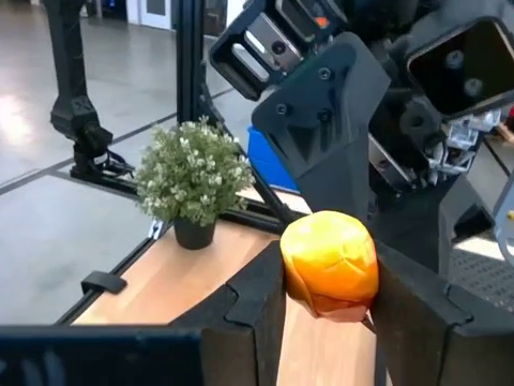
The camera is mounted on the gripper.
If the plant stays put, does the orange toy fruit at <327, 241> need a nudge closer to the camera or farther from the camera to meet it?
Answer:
farther
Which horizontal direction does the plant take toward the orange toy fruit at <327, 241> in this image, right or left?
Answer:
right
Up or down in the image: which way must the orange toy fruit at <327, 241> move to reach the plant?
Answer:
up
